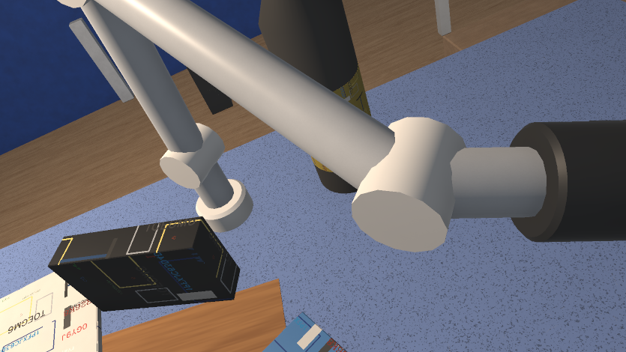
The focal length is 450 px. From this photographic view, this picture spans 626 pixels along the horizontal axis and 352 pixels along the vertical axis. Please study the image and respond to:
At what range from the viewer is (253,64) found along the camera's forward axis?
295mm

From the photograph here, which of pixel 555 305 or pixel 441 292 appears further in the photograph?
pixel 441 292

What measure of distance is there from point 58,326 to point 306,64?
441mm

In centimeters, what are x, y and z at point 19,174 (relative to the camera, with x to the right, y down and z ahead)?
(-156.4, -1.1, 239.2)

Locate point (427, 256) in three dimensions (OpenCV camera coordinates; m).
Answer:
(0.123, 0.087, 0.490)

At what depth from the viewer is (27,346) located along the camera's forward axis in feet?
1.801

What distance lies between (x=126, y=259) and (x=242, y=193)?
0.172 m

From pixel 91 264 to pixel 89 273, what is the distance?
0.067 feet

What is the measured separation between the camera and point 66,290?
598mm

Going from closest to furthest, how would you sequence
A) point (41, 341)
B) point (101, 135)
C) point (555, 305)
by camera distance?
point (555, 305) < point (41, 341) < point (101, 135)

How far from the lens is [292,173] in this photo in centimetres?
64.7

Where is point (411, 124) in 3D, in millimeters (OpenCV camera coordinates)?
(58, -30, 269)

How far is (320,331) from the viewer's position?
369 millimetres

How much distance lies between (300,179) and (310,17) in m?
0.257

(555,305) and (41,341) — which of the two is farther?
(41,341)

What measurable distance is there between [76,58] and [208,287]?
239.2 centimetres

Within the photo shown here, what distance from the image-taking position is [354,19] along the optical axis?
2.504m

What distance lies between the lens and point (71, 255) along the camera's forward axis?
1.628ft

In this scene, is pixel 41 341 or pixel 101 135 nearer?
pixel 41 341

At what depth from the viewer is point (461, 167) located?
255mm

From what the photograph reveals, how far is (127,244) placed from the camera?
48.2cm

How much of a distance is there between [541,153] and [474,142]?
0.339m

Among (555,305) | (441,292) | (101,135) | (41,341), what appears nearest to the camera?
(555,305)
